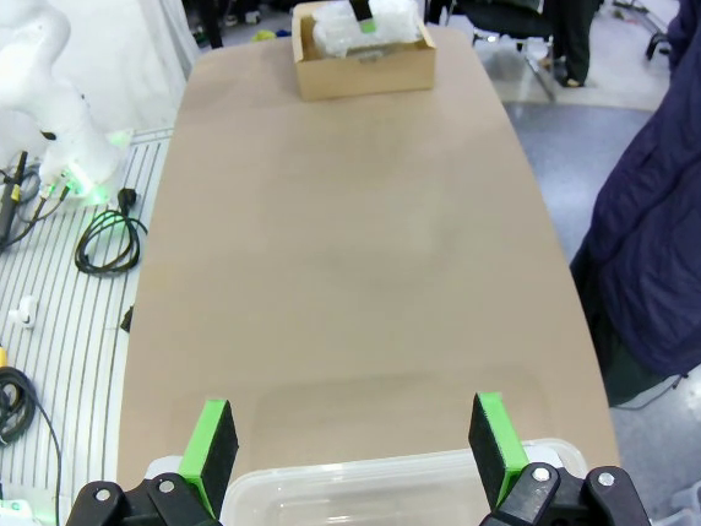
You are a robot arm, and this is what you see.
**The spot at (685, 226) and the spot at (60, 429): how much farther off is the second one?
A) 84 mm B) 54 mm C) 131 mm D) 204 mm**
C

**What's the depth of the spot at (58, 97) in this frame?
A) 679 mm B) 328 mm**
A

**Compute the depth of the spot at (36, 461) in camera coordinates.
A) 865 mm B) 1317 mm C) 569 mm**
C

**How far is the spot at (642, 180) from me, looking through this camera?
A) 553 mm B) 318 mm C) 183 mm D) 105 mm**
A

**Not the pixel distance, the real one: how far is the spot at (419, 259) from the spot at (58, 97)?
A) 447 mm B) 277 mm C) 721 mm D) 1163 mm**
C

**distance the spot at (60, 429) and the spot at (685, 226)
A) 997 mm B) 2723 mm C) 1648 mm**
A

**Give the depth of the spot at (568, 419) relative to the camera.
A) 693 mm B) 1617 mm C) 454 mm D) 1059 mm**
C

